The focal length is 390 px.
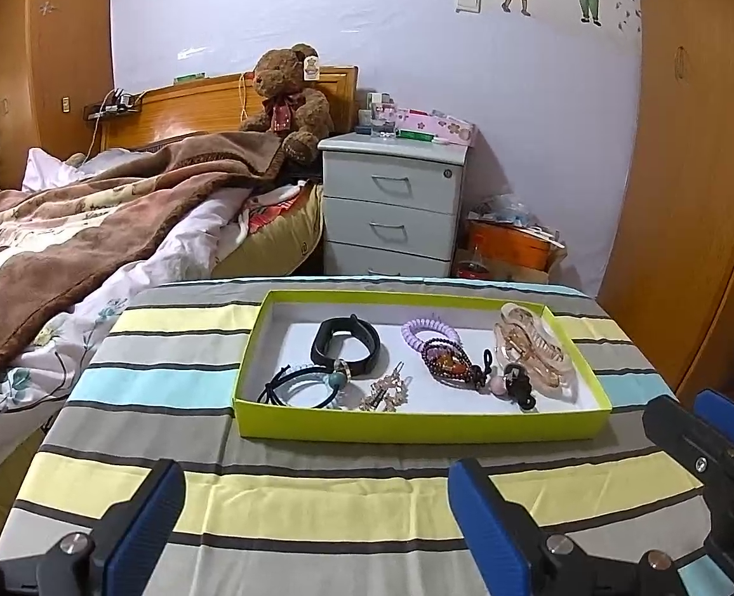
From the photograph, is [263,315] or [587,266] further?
[587,266]

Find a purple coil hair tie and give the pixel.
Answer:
[428,327]

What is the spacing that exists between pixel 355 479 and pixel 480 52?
1.491 metres

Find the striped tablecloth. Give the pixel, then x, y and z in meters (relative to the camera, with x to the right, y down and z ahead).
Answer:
[320,556], at (-0.021, 0.137, 0.175)

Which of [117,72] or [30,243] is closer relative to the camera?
[30,243]

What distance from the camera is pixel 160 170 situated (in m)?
1.143

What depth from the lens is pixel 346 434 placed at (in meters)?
0.240

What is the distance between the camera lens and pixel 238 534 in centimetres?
17.9

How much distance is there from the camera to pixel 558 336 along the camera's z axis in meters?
0.343

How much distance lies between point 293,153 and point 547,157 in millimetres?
913

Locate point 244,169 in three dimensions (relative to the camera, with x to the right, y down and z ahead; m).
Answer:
(-0.330, -0.370, 1.016)

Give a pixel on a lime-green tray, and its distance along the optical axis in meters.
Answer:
[416, 426], 0.237 meters

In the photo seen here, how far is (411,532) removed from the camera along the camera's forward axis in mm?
193

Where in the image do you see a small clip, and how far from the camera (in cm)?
(387, 394), 28.5 cm

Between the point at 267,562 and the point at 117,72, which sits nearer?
the point at 267,562

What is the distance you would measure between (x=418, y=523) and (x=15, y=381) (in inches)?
19.79

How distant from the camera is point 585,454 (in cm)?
24.8

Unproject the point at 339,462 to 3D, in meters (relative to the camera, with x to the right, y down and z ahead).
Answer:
(-0.016, 0.104, 0.233)

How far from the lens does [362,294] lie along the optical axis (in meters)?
0.363

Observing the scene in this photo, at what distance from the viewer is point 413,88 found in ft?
4.367

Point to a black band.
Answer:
(344, 341)

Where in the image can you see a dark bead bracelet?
(447, 362)

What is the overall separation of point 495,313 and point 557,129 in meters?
1.227
